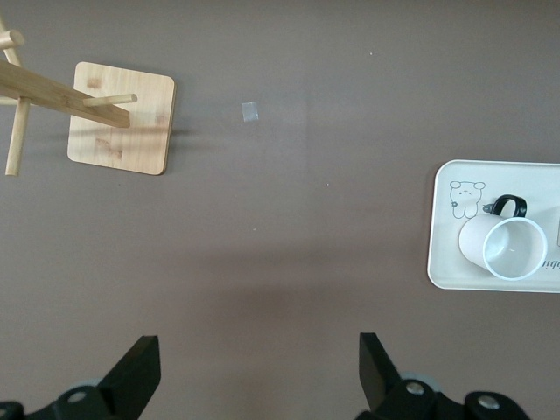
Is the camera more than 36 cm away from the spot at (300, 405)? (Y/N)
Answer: Y
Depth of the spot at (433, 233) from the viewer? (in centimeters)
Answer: 57.2 cm
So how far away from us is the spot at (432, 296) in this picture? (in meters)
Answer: 0.585 m
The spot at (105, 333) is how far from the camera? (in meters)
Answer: 0.595 m
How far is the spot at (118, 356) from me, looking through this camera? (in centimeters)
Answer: 59.8 cm
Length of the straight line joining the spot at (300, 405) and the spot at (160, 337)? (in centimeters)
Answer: 27.9 cm
